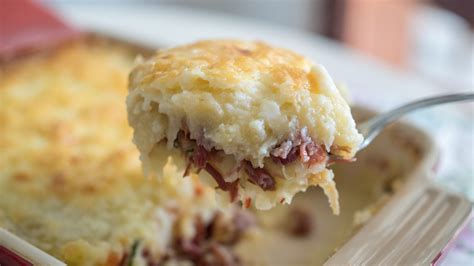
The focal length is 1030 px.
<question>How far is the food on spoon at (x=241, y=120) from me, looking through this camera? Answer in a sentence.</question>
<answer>The food on spoon at (x=241, y=120) has a depth from the camera of 34.4 cm.</answer>
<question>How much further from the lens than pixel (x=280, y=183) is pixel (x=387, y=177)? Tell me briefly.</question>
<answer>The range offset of pixel (x=387, y=177) beyond pixel (x=280, y=183) is 10.5 cm.</answer>
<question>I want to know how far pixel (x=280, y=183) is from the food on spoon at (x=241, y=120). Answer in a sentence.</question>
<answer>Measured point to point, pixel (x=280, y=183) and the food on spoon at (x=241, y=120) are 2.7 cm apart.</answer>
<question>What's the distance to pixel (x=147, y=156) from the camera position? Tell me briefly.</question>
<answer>Pixel (x=147, y=156) sits 36.6 cm from the camera.</answer>
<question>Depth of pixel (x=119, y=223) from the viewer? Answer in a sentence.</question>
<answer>As far as I can tell, pixel (x=119, y=223) is 39.5 cm from the camera.</answer>
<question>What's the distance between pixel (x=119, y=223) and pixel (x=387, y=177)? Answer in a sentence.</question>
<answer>Measured in 3D, the distance from pixel (x=119, y=223) to pixel (x=387, y=177) is 13.1 cm.</answer>
